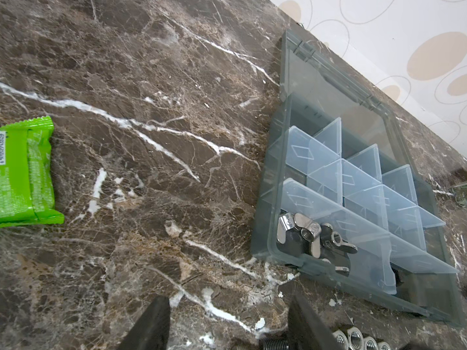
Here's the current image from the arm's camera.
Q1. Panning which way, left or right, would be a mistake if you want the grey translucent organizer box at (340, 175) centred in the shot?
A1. left

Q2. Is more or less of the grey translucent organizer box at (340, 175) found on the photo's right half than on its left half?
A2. more

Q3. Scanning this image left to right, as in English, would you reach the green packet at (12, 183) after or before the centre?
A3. before

